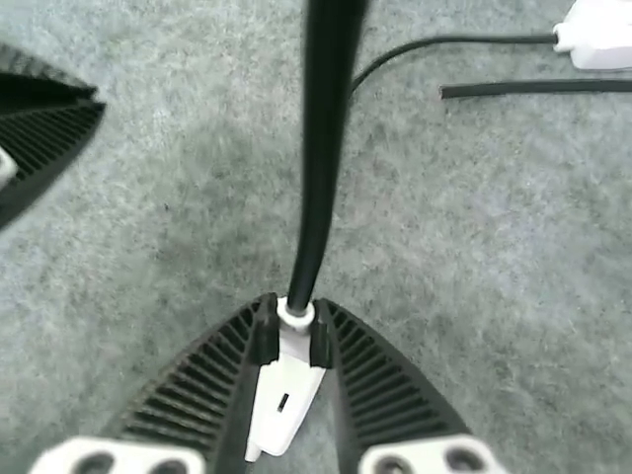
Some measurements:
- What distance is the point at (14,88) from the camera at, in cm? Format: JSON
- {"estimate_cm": 12.3}
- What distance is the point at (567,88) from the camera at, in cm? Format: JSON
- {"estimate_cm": 19.7}
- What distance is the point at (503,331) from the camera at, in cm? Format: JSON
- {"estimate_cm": 17.4}
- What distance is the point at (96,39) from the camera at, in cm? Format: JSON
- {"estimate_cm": 21.4}
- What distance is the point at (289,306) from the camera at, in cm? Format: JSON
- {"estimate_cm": 12.2}
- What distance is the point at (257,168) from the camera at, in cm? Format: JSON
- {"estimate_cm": 19.5}
